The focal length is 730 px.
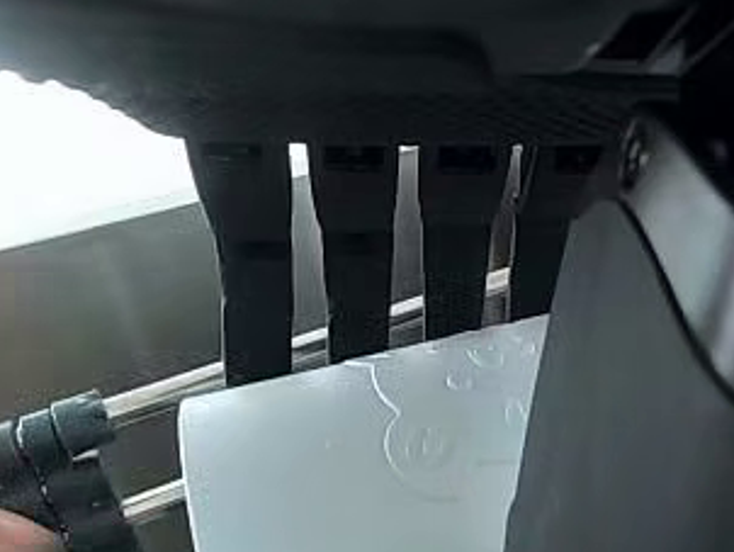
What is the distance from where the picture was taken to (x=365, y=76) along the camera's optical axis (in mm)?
64

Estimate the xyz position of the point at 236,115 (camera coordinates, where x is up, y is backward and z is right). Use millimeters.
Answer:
(19, -88, -15)

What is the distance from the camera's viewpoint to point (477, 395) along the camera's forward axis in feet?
0.359

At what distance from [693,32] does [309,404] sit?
0.243 feet

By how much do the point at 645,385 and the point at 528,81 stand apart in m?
0.032

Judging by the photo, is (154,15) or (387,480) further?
(387,480)

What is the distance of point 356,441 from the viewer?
0.108m

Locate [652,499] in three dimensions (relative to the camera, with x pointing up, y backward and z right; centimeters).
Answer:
(-1.9, -6.1, 2.4)

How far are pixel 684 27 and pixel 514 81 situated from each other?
16mm

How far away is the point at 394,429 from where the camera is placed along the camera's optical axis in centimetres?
10.8

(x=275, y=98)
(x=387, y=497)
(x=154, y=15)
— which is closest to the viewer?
(x=154, y=15)

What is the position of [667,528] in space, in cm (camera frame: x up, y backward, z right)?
(-2.1, -6.0, 2.5)

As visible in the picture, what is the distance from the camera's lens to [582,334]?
69 mm

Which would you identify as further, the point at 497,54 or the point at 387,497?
the point at 387,497

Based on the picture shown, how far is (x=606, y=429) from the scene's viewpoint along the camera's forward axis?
65 mm

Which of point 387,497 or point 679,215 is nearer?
point 679,215

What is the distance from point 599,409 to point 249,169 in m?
0.073

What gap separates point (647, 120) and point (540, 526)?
43 mm

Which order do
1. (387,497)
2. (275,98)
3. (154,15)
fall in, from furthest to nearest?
(387,497)
(275,98)
(154,15)

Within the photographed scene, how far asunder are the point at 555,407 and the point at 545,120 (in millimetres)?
31

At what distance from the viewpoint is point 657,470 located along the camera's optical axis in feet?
0.196

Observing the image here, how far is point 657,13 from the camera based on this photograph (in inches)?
2.31

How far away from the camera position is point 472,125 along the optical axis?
84mm
